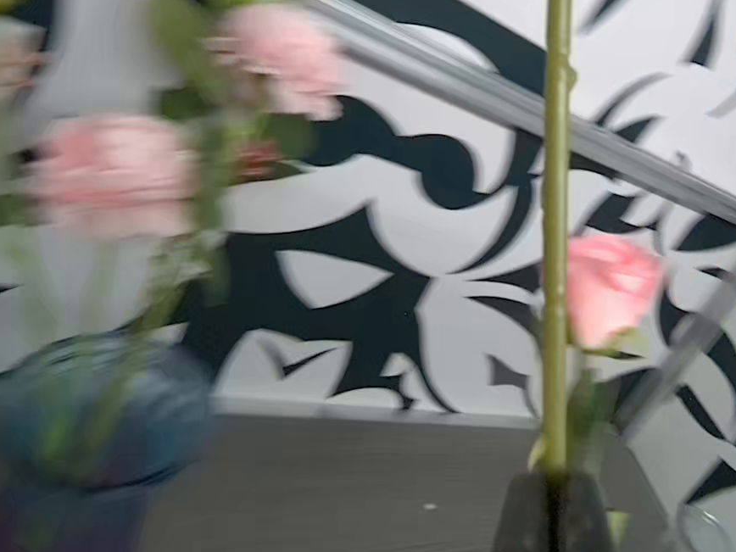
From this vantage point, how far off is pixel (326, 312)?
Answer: Approximately 69.0cm.
